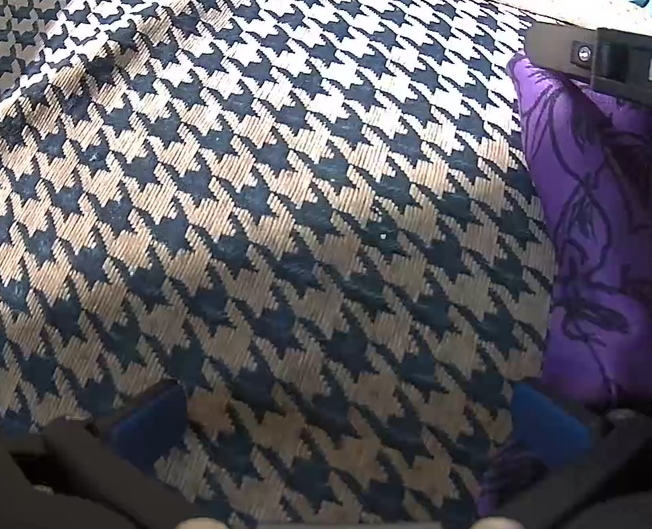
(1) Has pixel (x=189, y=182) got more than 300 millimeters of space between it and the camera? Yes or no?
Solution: no
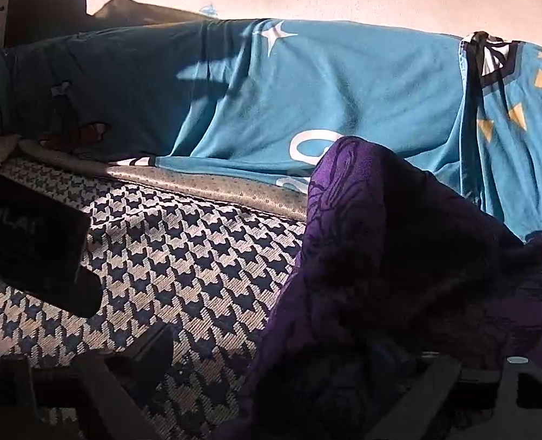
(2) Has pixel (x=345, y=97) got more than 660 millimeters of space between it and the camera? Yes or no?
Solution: no
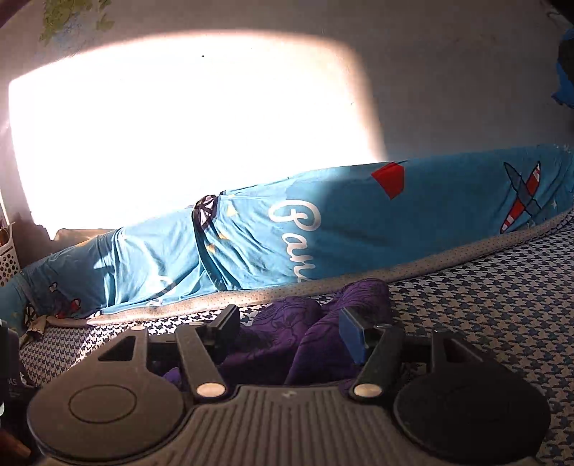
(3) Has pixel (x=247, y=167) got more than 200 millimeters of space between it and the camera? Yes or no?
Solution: yes
